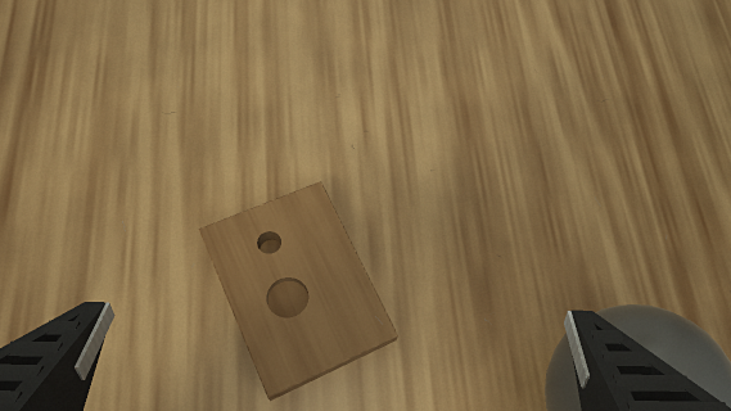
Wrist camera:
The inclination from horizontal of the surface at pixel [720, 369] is 29°.
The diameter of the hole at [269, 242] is 1 centimetre.
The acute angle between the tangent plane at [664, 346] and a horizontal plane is 23°.
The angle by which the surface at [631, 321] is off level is 48°.
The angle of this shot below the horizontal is 65°.
